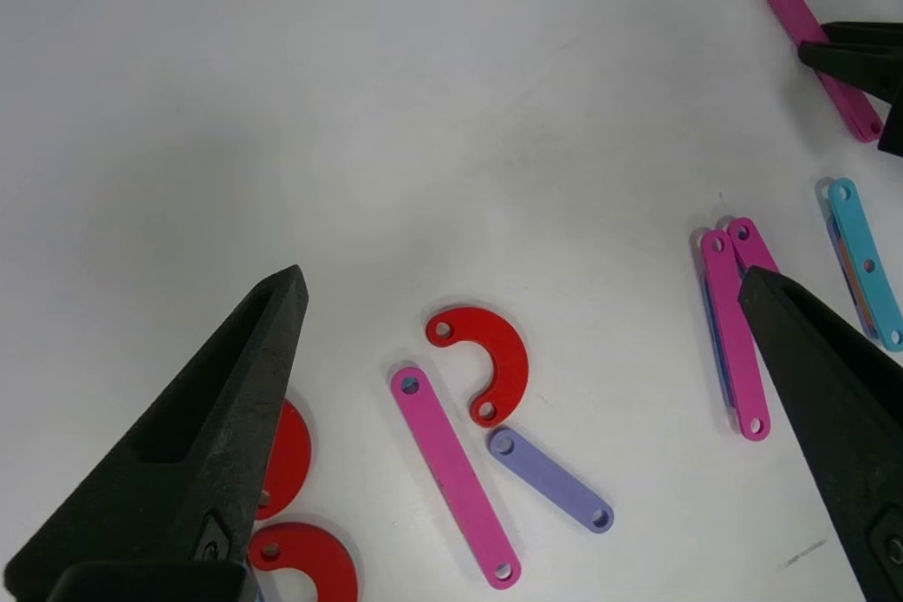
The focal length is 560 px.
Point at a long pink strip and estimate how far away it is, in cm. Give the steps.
Position in the image: (718, 254)
Edge pixels: (713, 231), (756, 440)
Span in pixels = sqrt((756 - 713)^2 + (440 - 231)^2) = 213 px
Physical span: about 12.9 cm
Distance from the camera = focal length * physical span / span in pixels = 560 * 12.9 / 213 = 33.9 cm
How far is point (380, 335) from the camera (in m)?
0.30
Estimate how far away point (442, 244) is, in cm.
31.3
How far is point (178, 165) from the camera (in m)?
0.29
